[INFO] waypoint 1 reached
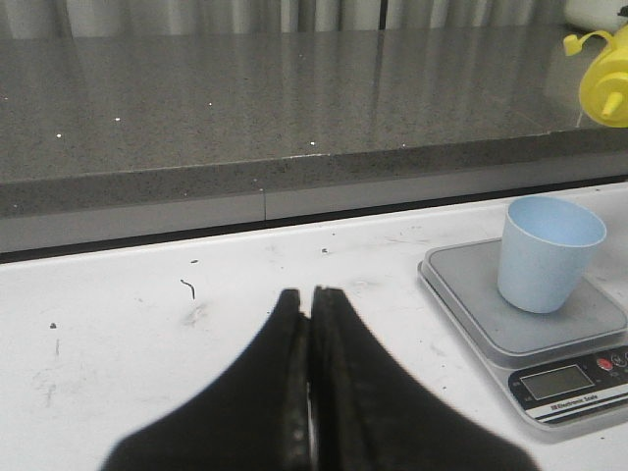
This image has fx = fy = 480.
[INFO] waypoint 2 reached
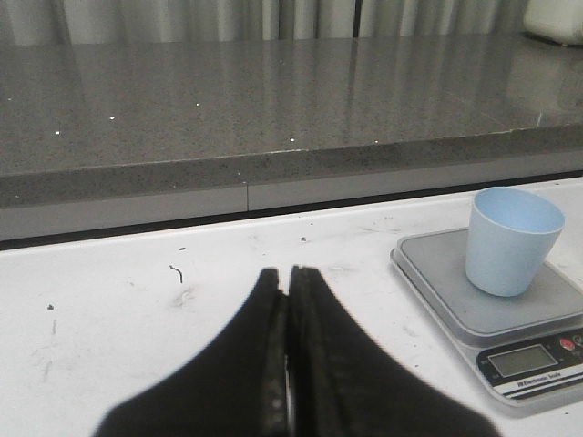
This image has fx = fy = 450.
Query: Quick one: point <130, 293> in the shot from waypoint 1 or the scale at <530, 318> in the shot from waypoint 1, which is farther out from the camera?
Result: It would be point <130, 293> in the shot from waypoint 1.
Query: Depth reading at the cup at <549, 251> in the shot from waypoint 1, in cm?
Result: That's 37.3 cm.
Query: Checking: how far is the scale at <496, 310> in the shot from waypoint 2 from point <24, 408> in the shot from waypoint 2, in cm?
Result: The distance is about 40.1 cm.
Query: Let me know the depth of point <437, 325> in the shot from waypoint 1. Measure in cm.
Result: Close to 45.8 cm.
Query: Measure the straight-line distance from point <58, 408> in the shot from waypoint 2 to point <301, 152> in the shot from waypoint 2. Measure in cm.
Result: 35.6 cm
